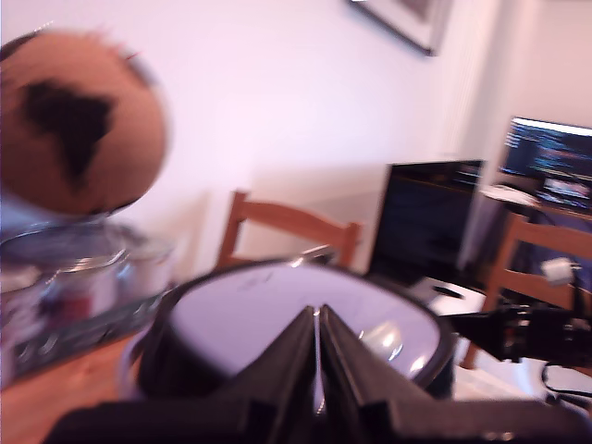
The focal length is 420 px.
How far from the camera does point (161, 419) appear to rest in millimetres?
56

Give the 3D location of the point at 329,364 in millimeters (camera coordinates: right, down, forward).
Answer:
(8, 36, 103)

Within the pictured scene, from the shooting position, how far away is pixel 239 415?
0.183ft

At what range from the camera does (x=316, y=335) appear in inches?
4.60

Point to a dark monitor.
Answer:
(430,222)

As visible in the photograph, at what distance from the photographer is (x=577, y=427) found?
52 mm

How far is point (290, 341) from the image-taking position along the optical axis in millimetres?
105

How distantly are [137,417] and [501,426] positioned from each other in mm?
47

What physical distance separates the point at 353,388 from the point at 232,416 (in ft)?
0.112

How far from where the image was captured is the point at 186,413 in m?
0.057

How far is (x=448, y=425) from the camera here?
5.3cm

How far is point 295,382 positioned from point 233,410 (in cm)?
3.5

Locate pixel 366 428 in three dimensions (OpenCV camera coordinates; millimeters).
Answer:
(11, 34, 68)

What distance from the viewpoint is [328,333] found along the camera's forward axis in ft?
0.360

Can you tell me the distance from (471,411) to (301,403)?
5.1 cm

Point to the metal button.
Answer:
[384, 337]

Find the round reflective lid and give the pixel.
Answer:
(231,315)

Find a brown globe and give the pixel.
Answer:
[82,120]
